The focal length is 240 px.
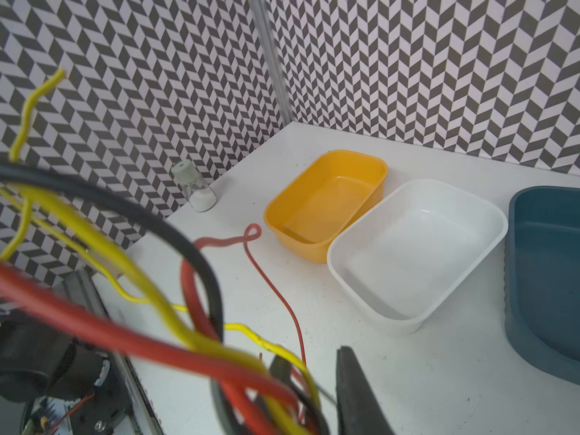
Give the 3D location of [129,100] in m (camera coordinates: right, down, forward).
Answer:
(-0.377, -0.257, 0.597)

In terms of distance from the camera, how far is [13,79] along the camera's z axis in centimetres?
47.7

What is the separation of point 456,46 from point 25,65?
2.616ft

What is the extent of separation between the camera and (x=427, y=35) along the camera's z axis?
46.9 cm

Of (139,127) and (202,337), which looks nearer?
(202,337)

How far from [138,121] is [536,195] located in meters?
0.816

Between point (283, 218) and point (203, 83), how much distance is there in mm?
446

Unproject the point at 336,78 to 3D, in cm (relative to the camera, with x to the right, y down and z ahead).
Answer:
(13.0, -35.7, 67.2)

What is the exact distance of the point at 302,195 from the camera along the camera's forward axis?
1.878 feet

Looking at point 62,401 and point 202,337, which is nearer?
point 202,337

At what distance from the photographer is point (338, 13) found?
0.569 m

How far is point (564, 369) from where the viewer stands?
23.0 cm

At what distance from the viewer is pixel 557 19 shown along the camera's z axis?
13.61 inches

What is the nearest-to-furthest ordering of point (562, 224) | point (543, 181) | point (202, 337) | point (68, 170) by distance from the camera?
point (202, 337) → point (562, 224) → point (543, 181) → point (68, 170)

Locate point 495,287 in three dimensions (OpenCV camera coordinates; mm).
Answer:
(293, 93, 332)

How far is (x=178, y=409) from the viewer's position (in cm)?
35.5

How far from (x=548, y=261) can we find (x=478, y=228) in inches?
3.85

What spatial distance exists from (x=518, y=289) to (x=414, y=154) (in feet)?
1.174

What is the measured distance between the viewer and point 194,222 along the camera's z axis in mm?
673

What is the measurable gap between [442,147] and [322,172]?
292 mm

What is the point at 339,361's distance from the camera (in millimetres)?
82

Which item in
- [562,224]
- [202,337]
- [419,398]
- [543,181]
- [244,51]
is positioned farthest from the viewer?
[244,51]
